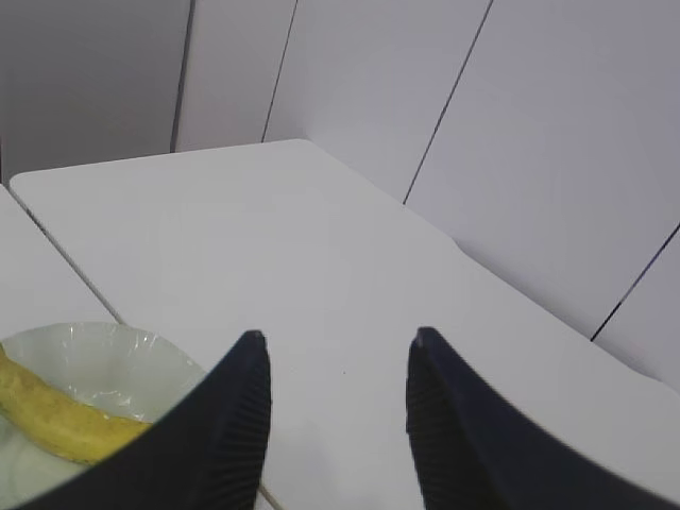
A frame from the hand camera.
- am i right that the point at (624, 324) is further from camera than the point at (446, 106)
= No.
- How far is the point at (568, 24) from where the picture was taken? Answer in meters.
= 0.749
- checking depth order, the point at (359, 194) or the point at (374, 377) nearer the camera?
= point at (374, 377)
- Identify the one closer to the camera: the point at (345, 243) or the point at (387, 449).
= point at (387, 449)
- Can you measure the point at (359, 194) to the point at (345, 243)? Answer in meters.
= 0.191
